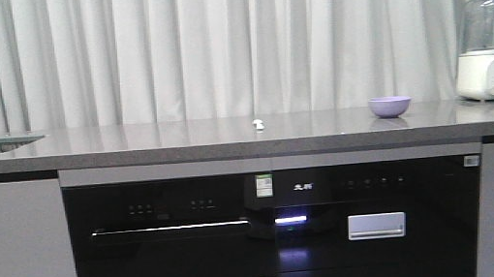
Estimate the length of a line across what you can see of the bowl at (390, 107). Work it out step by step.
Actual size ≈ 11.3 cm
Edges: (369, 107), (407, 107)
Size in pixels = 407 − 369 = 38 px
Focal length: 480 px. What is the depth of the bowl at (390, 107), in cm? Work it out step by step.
Depth = focal length × actual size / size in pixels = 480 × 11.3 / 38 = 142.7 cm
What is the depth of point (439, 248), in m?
1.42
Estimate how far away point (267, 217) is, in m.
1.37
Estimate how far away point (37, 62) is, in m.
1.87
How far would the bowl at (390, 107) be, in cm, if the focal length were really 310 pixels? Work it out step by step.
Depth = focal length × actual size / size in pixels = 310 × 11.3 / 38 = 92.2 cm
